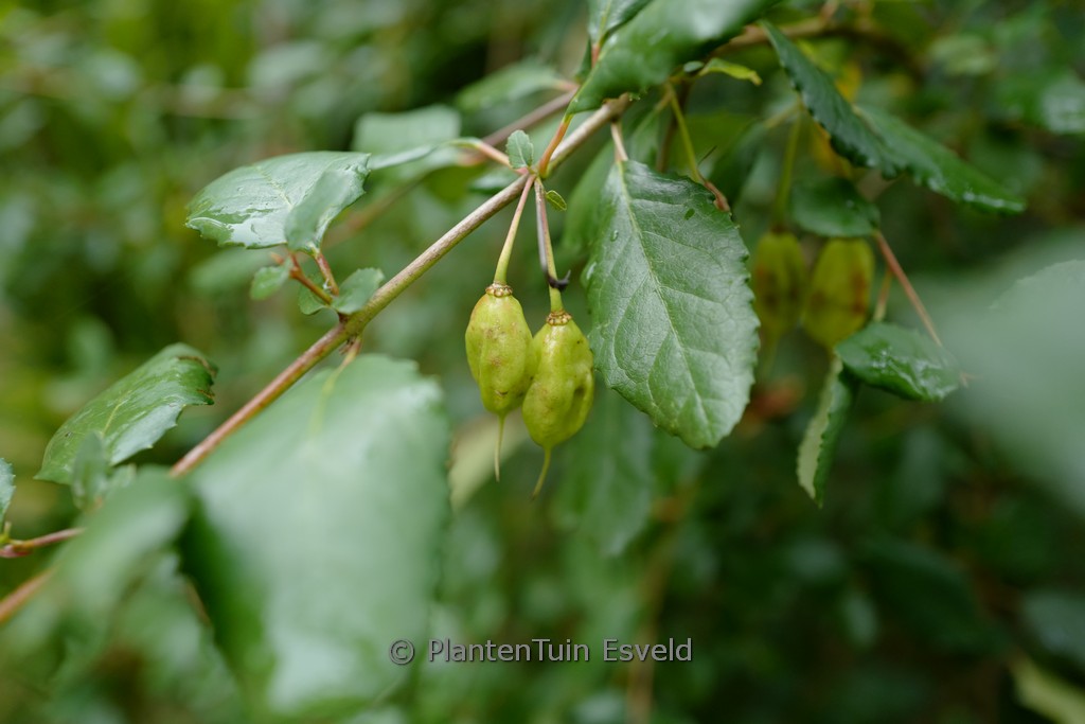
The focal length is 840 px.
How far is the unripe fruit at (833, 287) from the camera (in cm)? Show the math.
Edge pixels: (853, 238), (828, 350)
True size ≈ 4.2 cm
Size in the image = sqrt((853 - 828)^2 + (350 - 238)^2) = 115 px
Distance from the camera = focal length * true size / size in the image = 840 * 4.2 / 115 = 30.7 cm
